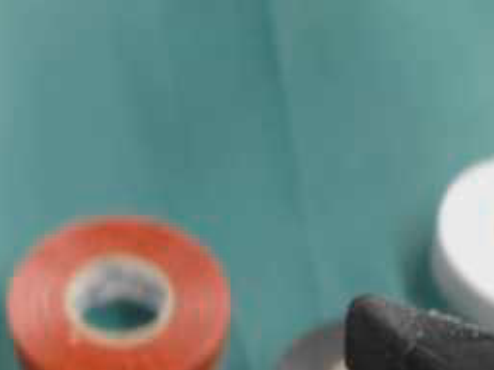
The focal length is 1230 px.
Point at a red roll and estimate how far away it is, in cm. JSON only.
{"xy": [53, 336], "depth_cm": 40.3}
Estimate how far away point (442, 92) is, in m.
0.51
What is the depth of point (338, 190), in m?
0.47
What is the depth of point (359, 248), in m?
0.45
